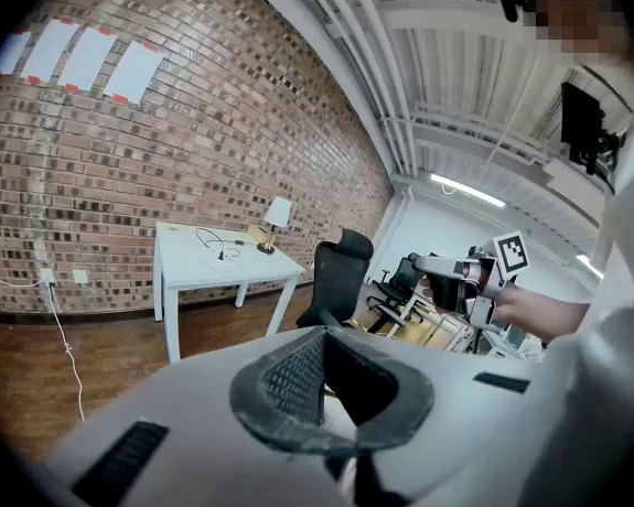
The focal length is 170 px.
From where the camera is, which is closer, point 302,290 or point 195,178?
point 195,178

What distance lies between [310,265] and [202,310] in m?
1.434

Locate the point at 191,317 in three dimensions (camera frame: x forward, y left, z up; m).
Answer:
(1.142, 1.025, -0.532)

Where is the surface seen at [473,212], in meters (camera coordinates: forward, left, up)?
(2.339, -2.901, 0.748)

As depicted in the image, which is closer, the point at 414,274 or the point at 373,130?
the point at 373,130

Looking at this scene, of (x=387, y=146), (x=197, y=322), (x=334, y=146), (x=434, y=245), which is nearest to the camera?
(x=197, y=322)

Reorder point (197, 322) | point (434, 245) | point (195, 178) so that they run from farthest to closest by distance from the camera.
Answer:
point (434, 245), point (197, 322), point (195, 178)

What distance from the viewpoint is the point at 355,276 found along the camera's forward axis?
3.911ft

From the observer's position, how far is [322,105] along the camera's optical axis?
1.183 meters

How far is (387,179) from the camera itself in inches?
121.53

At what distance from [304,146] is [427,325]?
3767 mm

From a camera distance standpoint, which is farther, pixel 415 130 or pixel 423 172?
pixel 423 172

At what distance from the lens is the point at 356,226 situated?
9.687 feet

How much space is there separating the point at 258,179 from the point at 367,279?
3.442m

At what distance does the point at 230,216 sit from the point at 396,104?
7.072 ft

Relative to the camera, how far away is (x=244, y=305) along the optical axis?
5.230 ft

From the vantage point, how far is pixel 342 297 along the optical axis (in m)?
1.146

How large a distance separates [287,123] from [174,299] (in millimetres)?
1336

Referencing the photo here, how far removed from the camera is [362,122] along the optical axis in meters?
1.675

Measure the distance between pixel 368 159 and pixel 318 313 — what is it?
7.381 feet

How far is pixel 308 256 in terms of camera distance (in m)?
2.186

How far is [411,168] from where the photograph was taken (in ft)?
8.757

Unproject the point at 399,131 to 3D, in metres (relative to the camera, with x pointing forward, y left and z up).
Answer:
(1.694, -1.049, 1.555)
